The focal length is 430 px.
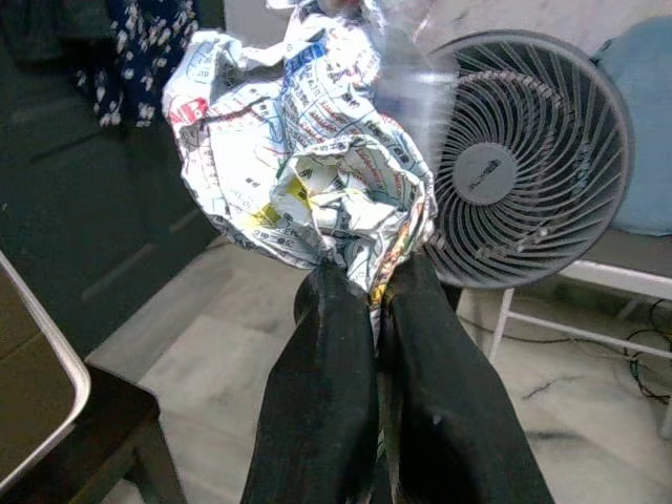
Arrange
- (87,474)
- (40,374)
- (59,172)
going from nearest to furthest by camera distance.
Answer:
(40,374) < (87,474) < (59,172)

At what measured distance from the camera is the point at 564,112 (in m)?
0.394

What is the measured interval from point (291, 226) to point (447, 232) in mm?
386

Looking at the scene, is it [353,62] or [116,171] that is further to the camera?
[116,171]

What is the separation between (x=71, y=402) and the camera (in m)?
0.362

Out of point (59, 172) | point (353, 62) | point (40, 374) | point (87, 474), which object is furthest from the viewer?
point (59, 172)

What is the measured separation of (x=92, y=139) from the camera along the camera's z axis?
0.897m

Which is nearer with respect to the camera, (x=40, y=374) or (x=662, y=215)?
(x=40, y=374)

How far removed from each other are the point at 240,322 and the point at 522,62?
3.015 feet

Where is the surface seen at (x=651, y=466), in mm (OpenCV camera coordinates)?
(635, 435, 859)

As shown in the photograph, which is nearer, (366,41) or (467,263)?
(366,41)

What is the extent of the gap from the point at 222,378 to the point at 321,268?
97.4 cm

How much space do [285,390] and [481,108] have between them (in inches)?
16.17

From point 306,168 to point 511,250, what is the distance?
0.397 meters

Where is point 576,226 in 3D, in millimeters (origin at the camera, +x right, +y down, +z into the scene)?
(234, -22, 411)

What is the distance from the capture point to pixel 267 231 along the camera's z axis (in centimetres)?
9.6

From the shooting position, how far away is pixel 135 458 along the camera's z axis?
0.488m

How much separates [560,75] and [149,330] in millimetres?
1042

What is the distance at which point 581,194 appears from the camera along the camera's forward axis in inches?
15.91

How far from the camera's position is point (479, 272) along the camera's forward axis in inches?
17.97

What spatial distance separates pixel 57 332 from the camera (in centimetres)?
34.9

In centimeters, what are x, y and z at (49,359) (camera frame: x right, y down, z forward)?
(-22.8, 8.8, 34.2)

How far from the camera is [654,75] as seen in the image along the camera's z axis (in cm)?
87.1
